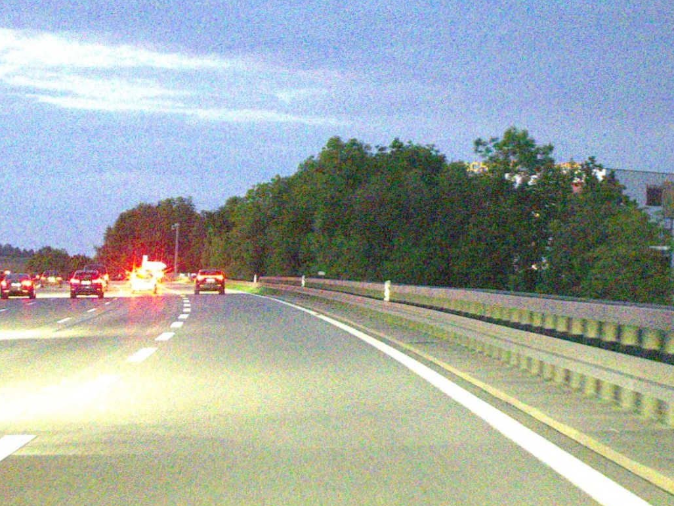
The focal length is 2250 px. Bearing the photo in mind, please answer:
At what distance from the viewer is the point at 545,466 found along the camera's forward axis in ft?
54.7

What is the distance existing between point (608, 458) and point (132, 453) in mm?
3806

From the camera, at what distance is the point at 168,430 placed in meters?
20.5

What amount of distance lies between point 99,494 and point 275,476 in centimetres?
173

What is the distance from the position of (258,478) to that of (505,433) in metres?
4.38

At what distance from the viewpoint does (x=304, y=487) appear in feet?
49.9

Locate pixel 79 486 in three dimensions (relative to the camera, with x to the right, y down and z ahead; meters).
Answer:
(-1.77, 1.59, 15.37)

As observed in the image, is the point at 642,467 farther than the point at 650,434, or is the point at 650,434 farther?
the point at 650,434

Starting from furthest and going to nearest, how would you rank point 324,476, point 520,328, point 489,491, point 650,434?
point 520,328, point 650,434, point 324,476, point 489,491

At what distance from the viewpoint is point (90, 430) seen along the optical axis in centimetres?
2051

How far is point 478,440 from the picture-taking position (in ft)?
62.8

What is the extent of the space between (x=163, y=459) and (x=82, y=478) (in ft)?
4.72

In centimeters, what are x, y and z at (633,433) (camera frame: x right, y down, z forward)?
(246, 148, 1859)

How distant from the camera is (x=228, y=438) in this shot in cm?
1947

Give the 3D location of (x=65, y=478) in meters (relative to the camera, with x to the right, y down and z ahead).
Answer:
(-1.93, 1.59, 15.95)

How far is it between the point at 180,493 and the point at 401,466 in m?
2.46

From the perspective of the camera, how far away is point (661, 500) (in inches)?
561

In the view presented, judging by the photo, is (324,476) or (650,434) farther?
(650,434)

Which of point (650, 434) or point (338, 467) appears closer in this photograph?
point (338, 467)

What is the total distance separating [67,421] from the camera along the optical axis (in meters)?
21.5

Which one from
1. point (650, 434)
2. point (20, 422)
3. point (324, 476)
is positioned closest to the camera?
point (324, 476)

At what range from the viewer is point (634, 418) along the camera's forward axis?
20.6 metres

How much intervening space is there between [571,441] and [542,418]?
3.21 metres
